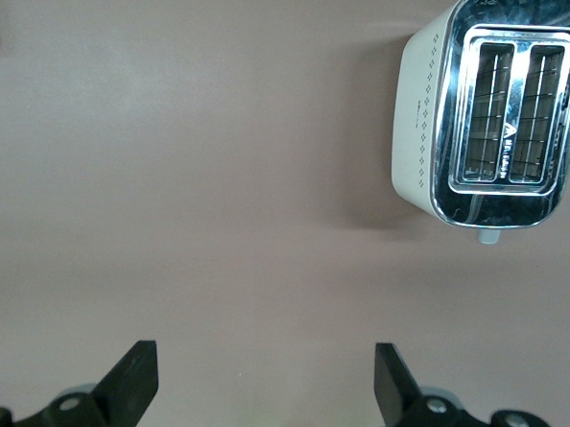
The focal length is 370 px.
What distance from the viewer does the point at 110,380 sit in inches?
4.69

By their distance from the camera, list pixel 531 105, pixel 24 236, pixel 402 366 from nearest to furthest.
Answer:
pixel 402 366 < pixel 531 105 < pixel 24 236

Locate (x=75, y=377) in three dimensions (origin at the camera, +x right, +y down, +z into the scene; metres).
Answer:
(-0.361, 0.283, 0.641)

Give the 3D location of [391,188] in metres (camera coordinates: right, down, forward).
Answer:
(0.167, -0.039, 0.575)

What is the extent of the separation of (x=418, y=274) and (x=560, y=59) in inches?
13.95

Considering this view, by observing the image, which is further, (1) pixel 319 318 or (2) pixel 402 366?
(1) pixel 319 318

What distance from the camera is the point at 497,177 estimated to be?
0.393 metres

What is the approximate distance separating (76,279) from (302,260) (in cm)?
36.8

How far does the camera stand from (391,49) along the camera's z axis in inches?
20.96

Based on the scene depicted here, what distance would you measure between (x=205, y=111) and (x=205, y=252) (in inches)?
8.58

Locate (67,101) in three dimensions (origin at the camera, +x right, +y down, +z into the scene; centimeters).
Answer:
(-31.7, -16.4, 54.7)

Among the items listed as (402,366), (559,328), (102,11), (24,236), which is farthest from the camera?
(559,328)

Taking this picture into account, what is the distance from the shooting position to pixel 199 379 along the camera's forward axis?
644 millimetres

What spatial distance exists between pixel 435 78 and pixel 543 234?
1.244ft

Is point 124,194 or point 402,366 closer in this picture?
point 402,366

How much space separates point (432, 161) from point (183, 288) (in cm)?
42.6

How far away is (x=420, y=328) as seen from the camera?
2.053 feet

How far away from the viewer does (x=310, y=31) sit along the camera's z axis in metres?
0.528

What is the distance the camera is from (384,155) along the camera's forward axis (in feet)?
1.852

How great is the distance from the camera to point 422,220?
0.586 meters

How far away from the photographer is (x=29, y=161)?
565 millimetres

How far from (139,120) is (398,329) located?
0.534m
